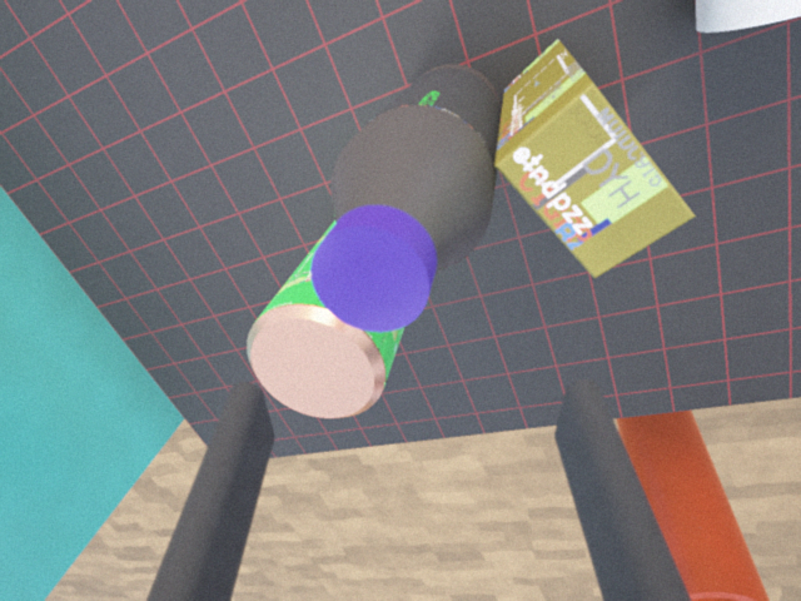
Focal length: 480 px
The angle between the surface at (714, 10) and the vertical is 20°.
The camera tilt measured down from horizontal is 55°.
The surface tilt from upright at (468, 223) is 23°.
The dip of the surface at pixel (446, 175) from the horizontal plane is 67°.
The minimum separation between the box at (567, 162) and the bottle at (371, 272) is 4 mm.
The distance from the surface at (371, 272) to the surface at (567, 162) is 66 mm.
